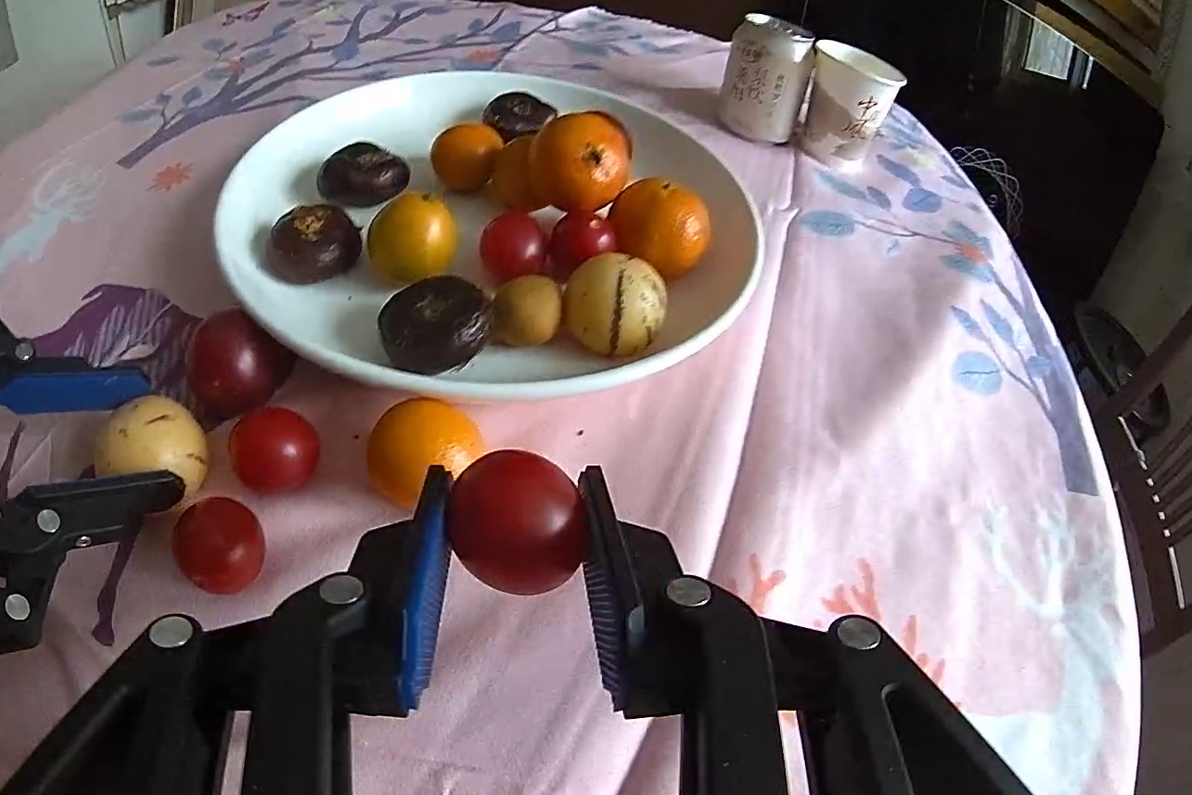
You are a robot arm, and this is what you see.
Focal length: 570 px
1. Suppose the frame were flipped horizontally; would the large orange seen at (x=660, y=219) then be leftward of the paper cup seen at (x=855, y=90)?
no
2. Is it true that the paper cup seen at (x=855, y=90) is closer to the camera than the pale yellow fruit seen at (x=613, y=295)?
no
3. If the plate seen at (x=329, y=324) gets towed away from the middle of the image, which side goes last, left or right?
right
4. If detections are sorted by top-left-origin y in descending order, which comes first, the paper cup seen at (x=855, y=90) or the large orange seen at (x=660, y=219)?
the large orange
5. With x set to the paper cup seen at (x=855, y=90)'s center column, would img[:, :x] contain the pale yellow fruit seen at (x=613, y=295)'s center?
yes
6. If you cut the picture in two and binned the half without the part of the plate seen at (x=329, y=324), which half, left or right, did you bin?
right
